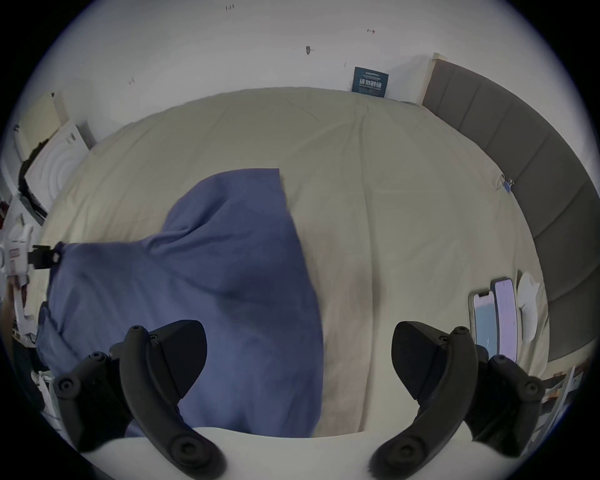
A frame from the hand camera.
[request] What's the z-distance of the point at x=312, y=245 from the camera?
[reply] ~181 millimeters
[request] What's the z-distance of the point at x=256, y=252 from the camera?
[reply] ~170 millimeters
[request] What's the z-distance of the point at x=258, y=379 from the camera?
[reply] ~117 millimeters
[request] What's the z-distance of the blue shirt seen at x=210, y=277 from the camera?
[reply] ~156 millimeters
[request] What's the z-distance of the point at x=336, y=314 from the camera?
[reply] ~148 millimeters
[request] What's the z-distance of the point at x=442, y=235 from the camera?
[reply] ~191 millimeters
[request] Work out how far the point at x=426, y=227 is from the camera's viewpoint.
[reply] ~195 millimeters
